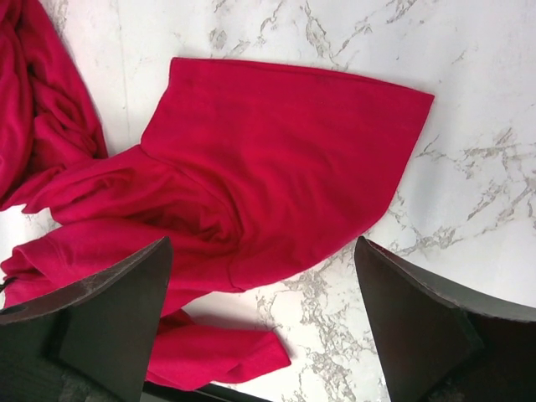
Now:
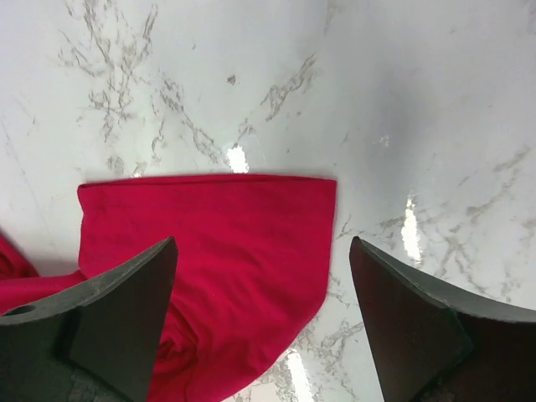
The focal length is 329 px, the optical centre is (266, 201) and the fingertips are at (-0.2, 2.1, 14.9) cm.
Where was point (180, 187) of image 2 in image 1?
[275, 75]
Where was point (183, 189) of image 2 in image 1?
[279, 76]
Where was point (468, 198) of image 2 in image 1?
out of view
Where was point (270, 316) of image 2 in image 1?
[325, 220]
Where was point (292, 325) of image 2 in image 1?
[345, 232]
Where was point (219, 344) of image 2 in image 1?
[264, 239]
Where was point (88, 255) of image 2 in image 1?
[158, 128]
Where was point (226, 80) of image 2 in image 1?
out of view
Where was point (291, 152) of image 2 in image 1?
[400, 59]
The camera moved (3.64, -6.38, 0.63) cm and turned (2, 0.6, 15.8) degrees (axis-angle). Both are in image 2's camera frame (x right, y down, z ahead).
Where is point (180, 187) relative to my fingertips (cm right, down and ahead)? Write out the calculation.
In image 1: (275, 75)
Lens distortion: small
Corrected for the turn = (275, 75) rotated by (-2, -0.6, -15.8) degrees = (239, 91)
Parallax in y = 91 - 187 = -96 px
Pixels from centre = 91 - 201 = -110 px
Depth = (focal length * move down - pixels from centre * move ahead) / parallax = (329 * (-6.38) - (-110) * 0.63) / (-96) = (-2099.02 - (-69.3)) / (-96) = -2029.72 / (-96) = 21.1 cm
Right of the camera = (x - centre x) * depth / focal length = (180 - 266) * 21.1 / 329 = -5.5 cm
Down from the camera = (y - centre y) * depth / focal length = (187 - 201) * 21.1 / 329 = -0.9 cm
From the fingertips = (right, down, depth) - fingertips = (-5.5, -0.9, 21.1) - (-0.2, 2.1, 14.9) = (-5.3, -3.0, 6.2) cm
Would closing now pinch that exact spot? no
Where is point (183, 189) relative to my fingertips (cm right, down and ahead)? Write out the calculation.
In image 1: (279, 76)
Lens distortion: small
Corrected for the turn = (279, 76) rotated by (-2, -0.6, -15.8) degrees = (243, 90)
Parallax in y = 90 - 189 = -99 px
Pixels from centre = 90 - 201 = -111 px
Depth = (focal length * move down - pixels from centre * move ahead) / parallax = (329 * (-6.38) - (-111) * 0.63) / (-99) = (-2099.02 - (-69.93)) / (-99) = -2029.09 / (-99) = 20.5 cm
Right of the camera = (x - centre x) * depth / focal length = (183 - 266) * 20.5 / 329 = -5.2 cm
Down from the camera = (y - centre y) * depth / focal length = (189 - 201) * 20.5 / 329 = -0.7 cm
From the fingertips = (right, down, depth) - fingertips = (-5.2, -0.7, 20.5) - (-0.2, 2.1, 14.9) = (-5.0, -2.8, 5.6) cm
Would closing now pinch that exact spot? no
